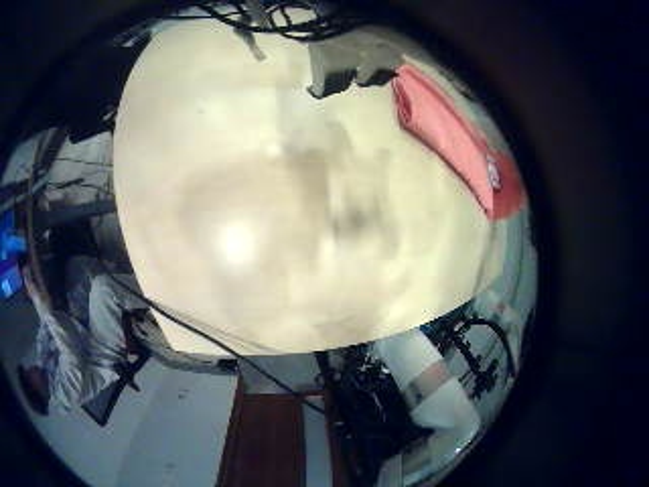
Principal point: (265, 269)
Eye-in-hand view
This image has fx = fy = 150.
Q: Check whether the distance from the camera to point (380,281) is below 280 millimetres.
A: Yes.
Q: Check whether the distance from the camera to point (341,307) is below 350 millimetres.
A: Yes.
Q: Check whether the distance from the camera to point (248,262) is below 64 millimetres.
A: No.
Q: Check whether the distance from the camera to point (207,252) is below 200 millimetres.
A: Yes.
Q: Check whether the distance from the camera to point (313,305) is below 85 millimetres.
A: No.
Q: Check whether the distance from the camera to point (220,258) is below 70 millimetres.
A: No.
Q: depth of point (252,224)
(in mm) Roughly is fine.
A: 141
